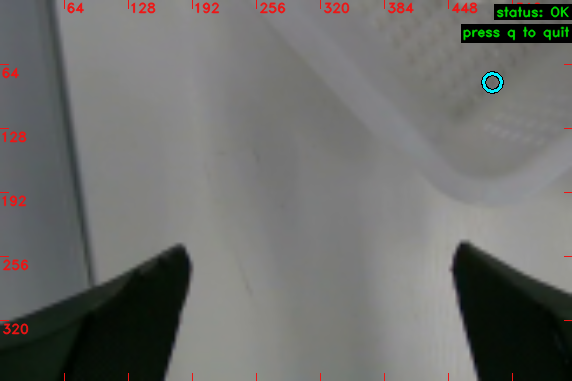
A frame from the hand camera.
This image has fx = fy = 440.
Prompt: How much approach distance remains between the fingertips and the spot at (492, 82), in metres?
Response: 0.164 m

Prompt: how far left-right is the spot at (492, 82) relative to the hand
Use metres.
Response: right by 0.118 m

